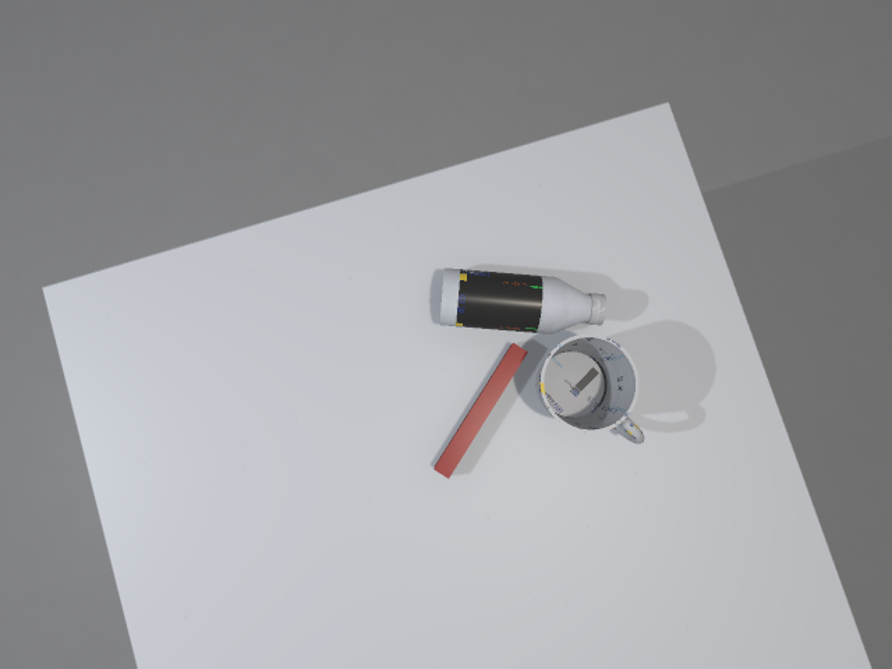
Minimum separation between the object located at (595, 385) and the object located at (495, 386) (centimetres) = 1.7 cm
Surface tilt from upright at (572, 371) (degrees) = 90 degrees
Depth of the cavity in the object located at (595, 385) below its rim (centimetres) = 7.1 cm
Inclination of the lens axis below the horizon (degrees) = 85 degrees
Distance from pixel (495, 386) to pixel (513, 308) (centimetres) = 8.0 cm
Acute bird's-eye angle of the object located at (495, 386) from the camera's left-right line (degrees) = 57 degrees
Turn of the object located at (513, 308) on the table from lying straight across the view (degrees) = 5 degrees
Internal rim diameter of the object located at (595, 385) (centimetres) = 8.0 cm
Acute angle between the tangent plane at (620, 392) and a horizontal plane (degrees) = 84 degrees
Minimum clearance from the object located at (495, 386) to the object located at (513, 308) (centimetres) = 1.1 cm
